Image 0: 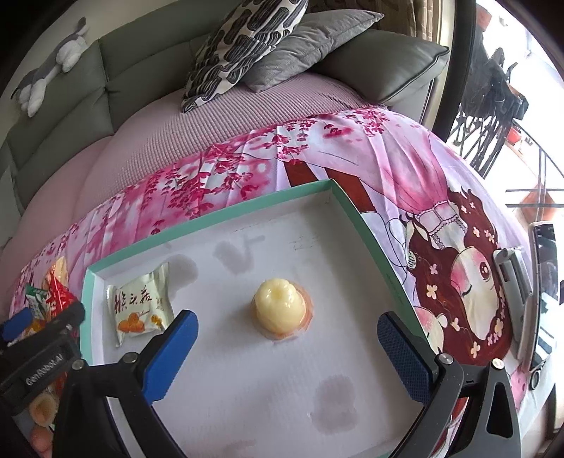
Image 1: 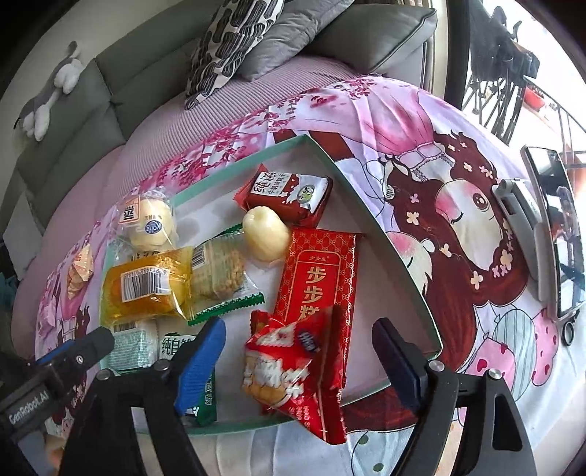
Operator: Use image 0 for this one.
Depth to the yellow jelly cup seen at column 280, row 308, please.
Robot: The picture puts the yellow jelly cup seen at column 280, row 308 at a depth of 13 cm.
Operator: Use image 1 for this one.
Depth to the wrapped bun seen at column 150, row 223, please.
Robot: As far as I can tell, the wrapped bun seen at column 150, row 223 is 18 cm from the camera.
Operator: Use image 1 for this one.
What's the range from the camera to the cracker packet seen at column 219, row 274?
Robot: From the lens, the cracker packet seen at column 219, row 274 is about 16 cm away.
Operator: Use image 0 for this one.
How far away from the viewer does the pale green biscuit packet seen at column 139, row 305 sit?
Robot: From the lens, the pale green biscuit packet seen at column 139, row 305 is about 15 cm away.
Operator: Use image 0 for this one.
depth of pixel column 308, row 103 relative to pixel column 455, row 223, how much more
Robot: Pixel column 308, row 103 is farther from the camera than pixel column 455, row 223 by 16 cm.
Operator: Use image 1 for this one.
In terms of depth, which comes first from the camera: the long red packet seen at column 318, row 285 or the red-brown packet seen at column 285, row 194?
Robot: When the long red packet seen at column 318, row 285 and the red-brown packet seen at column 285, row 194 are compared by distance to the camera, the closer is the long red packet.
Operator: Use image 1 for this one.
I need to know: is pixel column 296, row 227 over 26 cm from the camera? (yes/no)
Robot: No.
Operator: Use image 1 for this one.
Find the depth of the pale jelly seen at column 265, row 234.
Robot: The depth of the pale jelly seen at column 265, row 234 is 16 cm.
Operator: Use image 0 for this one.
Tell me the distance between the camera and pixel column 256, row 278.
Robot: The camera is separated from pixel column 256, row 278 by 18 cm.
